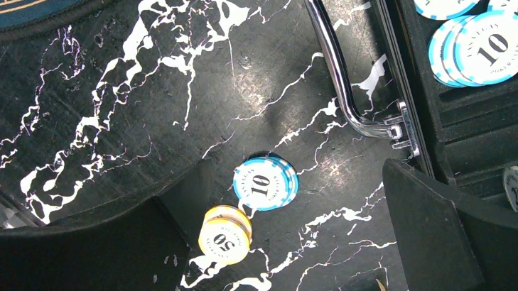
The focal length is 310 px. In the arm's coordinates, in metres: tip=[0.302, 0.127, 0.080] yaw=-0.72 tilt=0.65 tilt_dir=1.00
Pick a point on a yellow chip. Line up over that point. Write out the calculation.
Yellow chip: pixel (224, 242)
Going straight down, the gripper lands at: (307, 130)
Offset right in the image ≈ -0.063 m
Offset up in the image ≈ -0.089 m
Image right, in the arm's axes = (cos(yaw), sin(yaw)) = (cos(-0.72), sin(-0.72)) = (0.752, -0.659)
Image up, in the arm's axes = (-sin(yaw), cos(yaw)) = (0.659, 0.752)
Move = offset right * image right + offset up * image up = -0.063 * (0.752, -0.659) + (-0.089) * (0.659, 0.752) = (-0.106, -0.025) m
Target = tip + move = (0.302, 0.127) + (-0.106, -0.025) = (0.196, 0.102) m
Distance to move = sqrt((-0.106)^2 + (-0.025)^2) = 0.109 m
Already lined up (within 0.02 m)? 0.109 >= 0.02, so no
